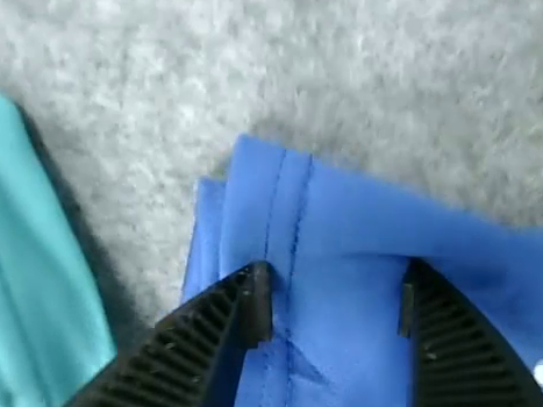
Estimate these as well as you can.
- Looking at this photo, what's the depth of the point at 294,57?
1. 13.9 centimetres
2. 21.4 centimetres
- 1
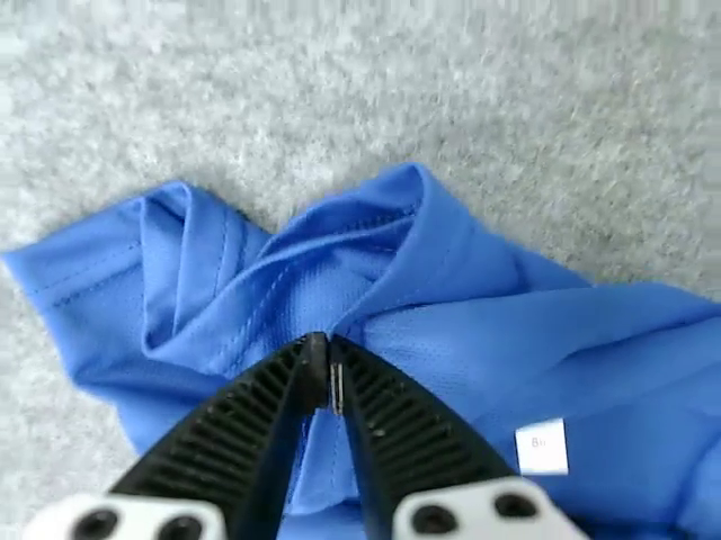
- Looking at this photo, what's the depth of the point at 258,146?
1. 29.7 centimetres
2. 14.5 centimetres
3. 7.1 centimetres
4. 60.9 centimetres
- 2
